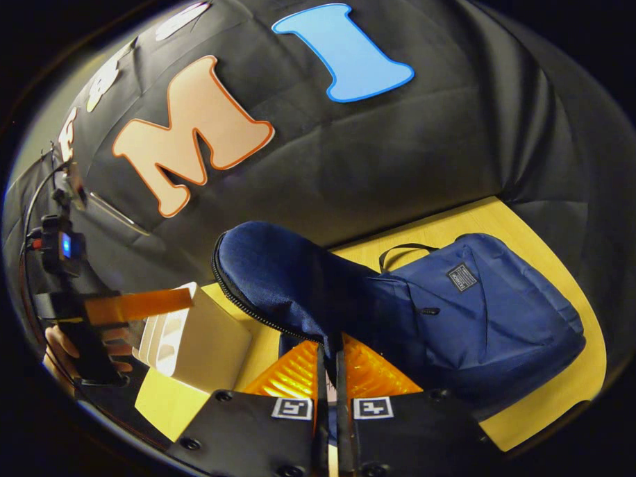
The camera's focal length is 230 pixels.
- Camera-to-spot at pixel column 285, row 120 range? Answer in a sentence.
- The z-distance from the camera to the spot at pixel column 285, row 120 is 13.8 inches.
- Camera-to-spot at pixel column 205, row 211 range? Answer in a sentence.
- The z-distance from the camera to the spot at pixel column 205, row 211 is 20.1 inches.
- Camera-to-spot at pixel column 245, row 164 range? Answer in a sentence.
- The z-distance from the camera to the spot at pixel column 245, row 164 is 16.4 inches.
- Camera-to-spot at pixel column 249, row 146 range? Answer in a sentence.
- The z-distance from the camera to the spot at pixel column 249, row 146 is 15.4 inches.
